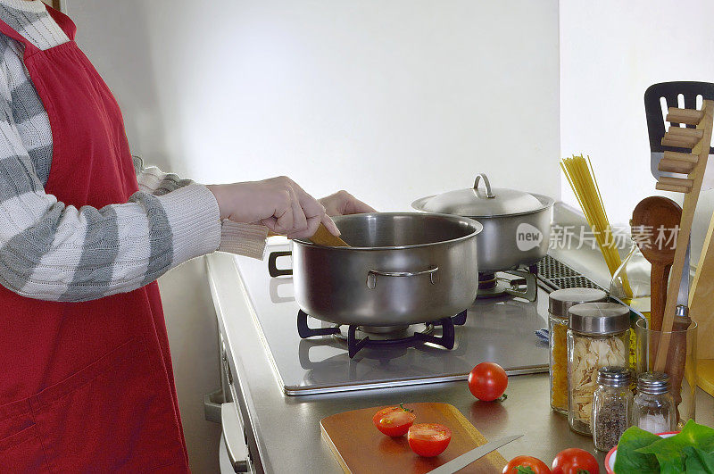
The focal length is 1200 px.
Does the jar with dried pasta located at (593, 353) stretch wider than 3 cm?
Yes.
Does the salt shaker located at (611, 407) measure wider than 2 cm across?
Yes.
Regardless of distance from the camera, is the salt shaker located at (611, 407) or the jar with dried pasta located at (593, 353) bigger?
The jar with dried pasta.
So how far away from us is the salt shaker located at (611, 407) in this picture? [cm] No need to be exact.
123 cm.
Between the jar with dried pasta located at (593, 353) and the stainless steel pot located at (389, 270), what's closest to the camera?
The jar with dried pasta.
